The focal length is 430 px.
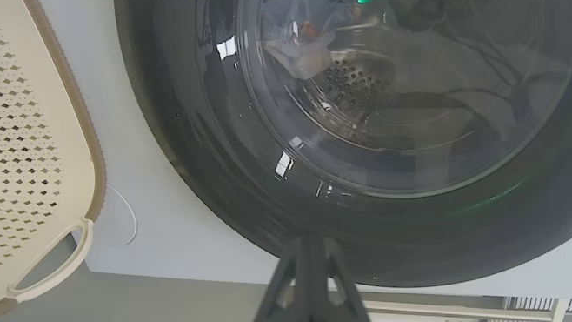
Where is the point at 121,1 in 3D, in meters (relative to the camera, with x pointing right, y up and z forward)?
(-0.135, 0.132, 0.362)

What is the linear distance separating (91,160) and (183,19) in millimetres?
199

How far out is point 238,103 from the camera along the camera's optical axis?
1.307 feet

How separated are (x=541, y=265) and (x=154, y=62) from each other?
0.433m

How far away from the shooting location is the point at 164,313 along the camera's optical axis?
803 millimetres

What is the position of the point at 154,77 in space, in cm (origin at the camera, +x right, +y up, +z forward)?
(-11.4, 7.2, 38.1)

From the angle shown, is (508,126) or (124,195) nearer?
(508,126)

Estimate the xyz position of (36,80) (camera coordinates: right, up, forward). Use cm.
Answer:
(-24.3, 7.8, 43.3)

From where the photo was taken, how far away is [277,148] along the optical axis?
421 millimetres

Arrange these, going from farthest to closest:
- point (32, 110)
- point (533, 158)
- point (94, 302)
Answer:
point (94, 302), point (32, 110), point (533, 158)

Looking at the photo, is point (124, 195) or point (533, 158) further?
point (124, 195)

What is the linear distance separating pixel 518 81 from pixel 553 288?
0.247m

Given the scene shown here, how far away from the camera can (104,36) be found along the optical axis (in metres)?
0.420

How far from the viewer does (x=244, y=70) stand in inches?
15.80

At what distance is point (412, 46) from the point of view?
0.368 metres

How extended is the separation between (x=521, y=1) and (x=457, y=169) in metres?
0.151

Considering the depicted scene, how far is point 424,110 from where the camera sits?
0.386 metres

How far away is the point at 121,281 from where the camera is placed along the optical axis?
689 mm

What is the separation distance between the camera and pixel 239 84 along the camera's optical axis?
39.7 cm

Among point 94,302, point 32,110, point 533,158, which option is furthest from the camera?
point 94,302

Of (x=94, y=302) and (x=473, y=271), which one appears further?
(x=94, y=302)

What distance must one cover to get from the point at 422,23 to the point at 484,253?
0.714 feet

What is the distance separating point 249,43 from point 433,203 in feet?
0.750
